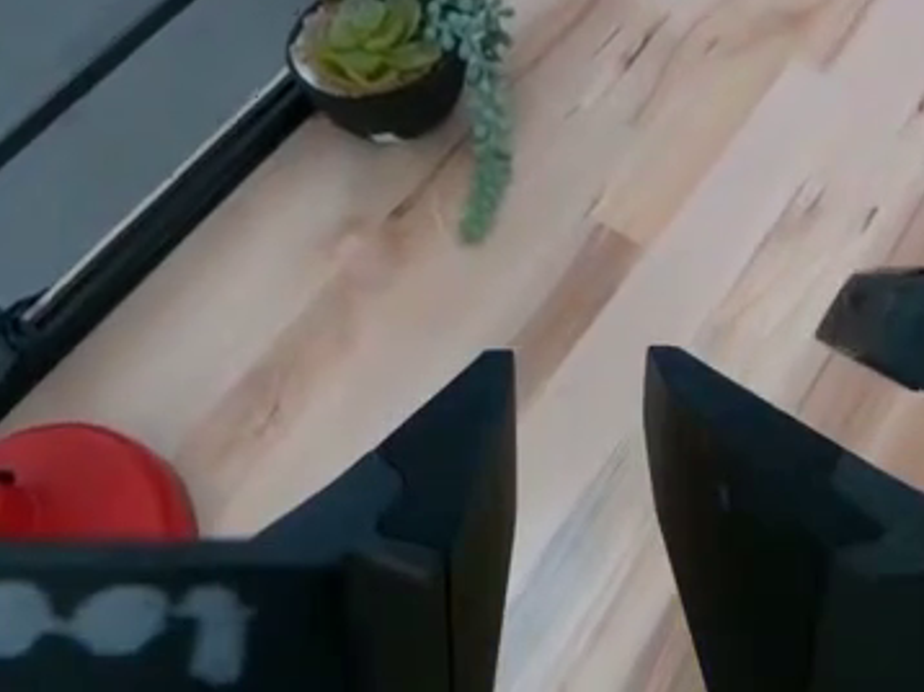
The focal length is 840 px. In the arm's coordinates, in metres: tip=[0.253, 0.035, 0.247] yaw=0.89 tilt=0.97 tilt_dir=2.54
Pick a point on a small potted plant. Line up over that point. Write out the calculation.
Small potted plant: at (378, 40)
Spot straight below the gripper: (620, 681)
Error right in the picture ≈ -0.100 m
Error up in the picture ≈ 0.286 m
Picture right, in the arm's axes = (cos(yaw), sin(yaw)) = (cos(0.89), sin(0.89)) = (0.629, 0.777)
Picture up, in the arm's axes = (-sin(yaw), cos(yaw)) = (-0.777, 0.629)
Move = error right * picture right + error up * picture up = -0.100 * (0.629, 0.777) + 0.286 * (-0.777, 0.629) = (-0.285, 0.102) m
Target = tip + move = (0.253, 0.035) + (-0.285, 0.102) = (-0.032, 0.137) m
Length of the move = sqrt((-0.285)^2 + 0.102^2) = 0.303 m
Lined up before the move (within 0.02 m)? 0.303 >= 0.02, so no
